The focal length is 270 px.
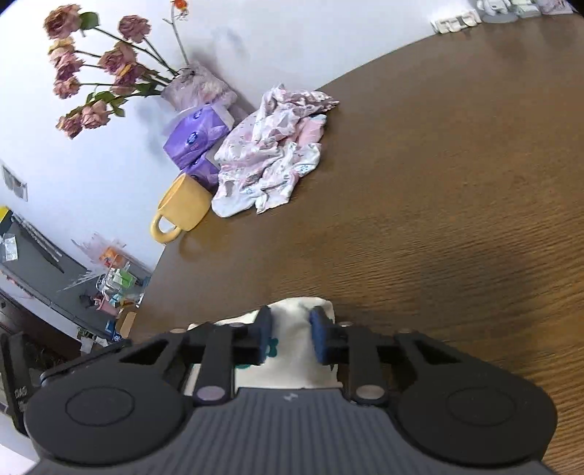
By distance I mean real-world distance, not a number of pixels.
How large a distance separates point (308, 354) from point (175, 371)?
8.4 centimetres

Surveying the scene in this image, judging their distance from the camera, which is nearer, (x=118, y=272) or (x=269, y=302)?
(x=269, y=302)

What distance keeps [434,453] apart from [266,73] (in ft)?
2.28

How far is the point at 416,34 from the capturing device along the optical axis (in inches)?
15.41

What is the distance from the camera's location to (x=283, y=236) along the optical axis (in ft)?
0.97

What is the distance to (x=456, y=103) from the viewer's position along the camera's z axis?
232 mm

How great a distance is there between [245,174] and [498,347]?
374mm

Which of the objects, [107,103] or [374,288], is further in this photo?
[107,103]

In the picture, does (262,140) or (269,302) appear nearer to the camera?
(269,302)

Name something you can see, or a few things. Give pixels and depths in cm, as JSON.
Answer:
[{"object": "purple tissue packs", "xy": [197, 143], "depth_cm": 48.3}, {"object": "yellow mug", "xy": [183, 208], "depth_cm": 48.3}]

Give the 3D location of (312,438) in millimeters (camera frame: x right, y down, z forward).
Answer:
(4, 34, 40)

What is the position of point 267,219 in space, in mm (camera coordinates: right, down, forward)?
(-30, -35, 337)

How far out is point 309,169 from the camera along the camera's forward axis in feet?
1.09

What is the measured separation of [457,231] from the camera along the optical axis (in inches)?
6.46

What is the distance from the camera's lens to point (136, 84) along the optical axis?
47.6 cm

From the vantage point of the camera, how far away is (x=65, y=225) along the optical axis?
1.51 m

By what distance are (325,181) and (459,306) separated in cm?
20.7

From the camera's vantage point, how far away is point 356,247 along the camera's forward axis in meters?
0.22
